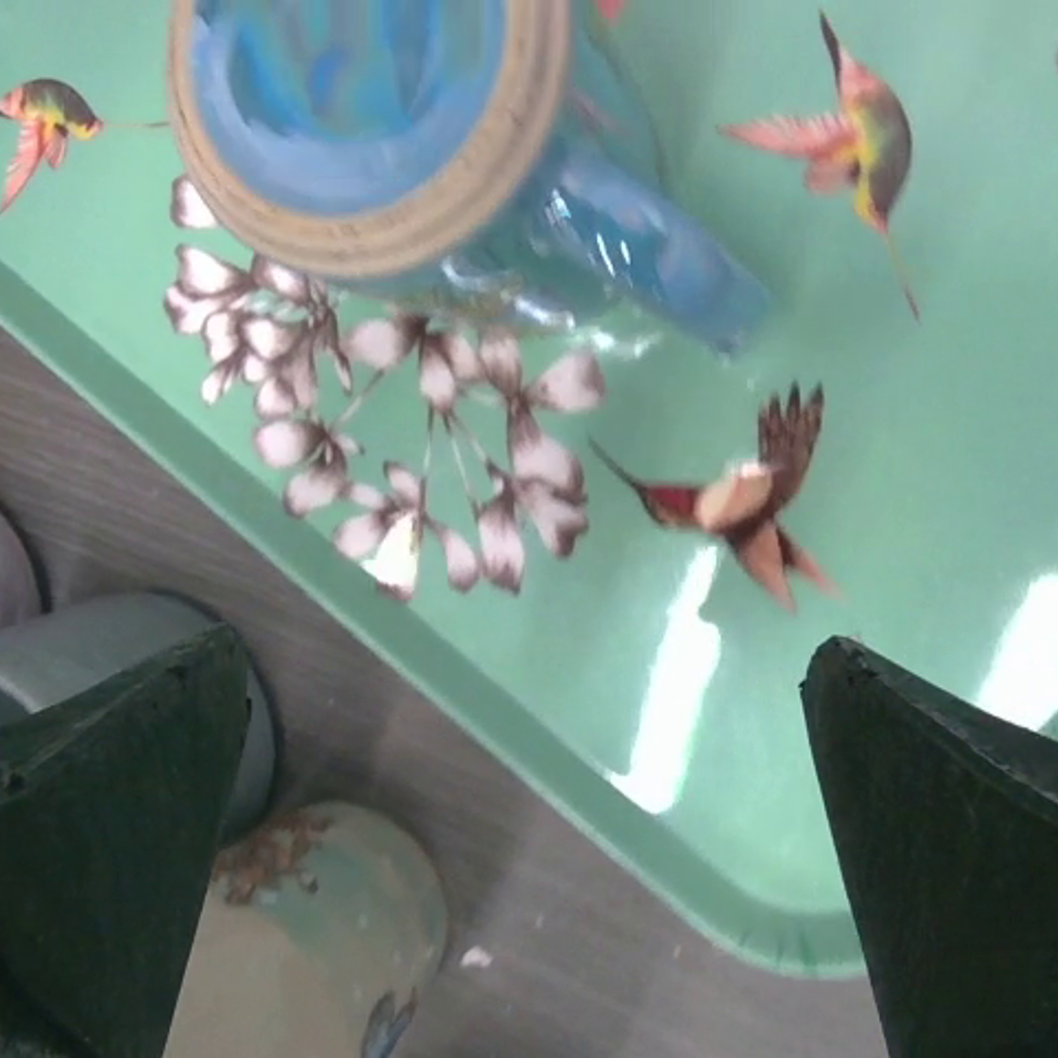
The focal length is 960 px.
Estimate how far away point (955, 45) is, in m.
0.246
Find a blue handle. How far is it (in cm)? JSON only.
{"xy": [613, 225], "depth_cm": 18.1}
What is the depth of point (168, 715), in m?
0.118
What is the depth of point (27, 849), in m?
0.086
